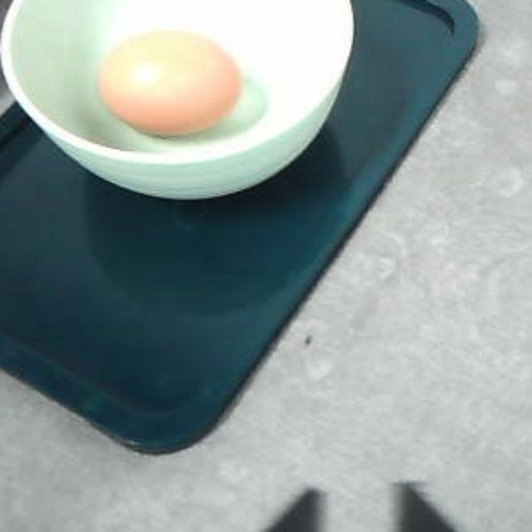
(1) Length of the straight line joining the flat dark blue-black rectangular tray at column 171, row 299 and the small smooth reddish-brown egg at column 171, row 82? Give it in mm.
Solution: My estimate is 87 mm.
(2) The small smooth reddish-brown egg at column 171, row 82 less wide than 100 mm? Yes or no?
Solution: Yes.
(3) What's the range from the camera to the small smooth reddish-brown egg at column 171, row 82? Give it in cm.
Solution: Roughly 31.7 cm.
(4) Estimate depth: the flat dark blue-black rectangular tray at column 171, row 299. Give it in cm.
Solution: Approximately 31.6 cm.
